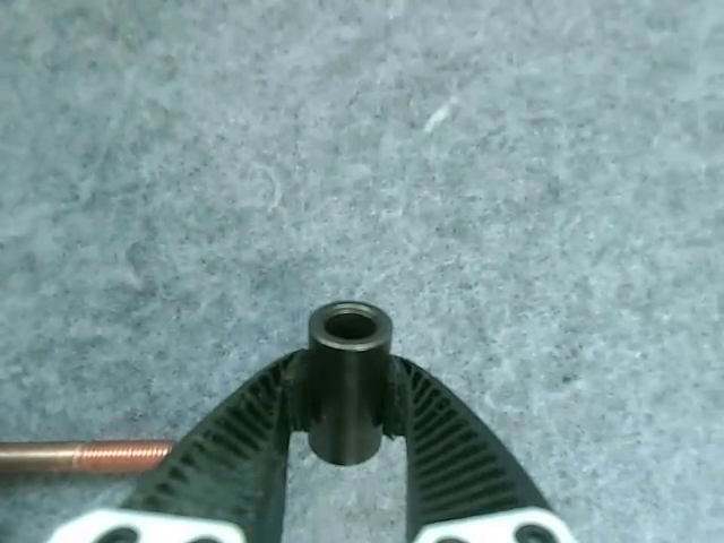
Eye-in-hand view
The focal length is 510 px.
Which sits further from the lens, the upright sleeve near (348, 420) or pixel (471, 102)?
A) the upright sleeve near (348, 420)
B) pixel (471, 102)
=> B
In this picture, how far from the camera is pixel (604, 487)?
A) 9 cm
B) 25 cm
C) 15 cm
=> C
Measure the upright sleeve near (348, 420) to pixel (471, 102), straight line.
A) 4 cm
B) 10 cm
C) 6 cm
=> B
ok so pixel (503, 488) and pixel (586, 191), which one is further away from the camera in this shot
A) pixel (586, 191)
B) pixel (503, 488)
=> A
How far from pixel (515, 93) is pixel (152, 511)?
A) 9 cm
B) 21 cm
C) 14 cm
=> C
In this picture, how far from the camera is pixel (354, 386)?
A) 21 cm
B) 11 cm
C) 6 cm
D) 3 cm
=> B
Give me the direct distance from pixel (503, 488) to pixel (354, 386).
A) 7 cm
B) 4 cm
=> B
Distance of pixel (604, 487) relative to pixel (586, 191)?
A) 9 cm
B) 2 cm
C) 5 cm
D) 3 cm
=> A
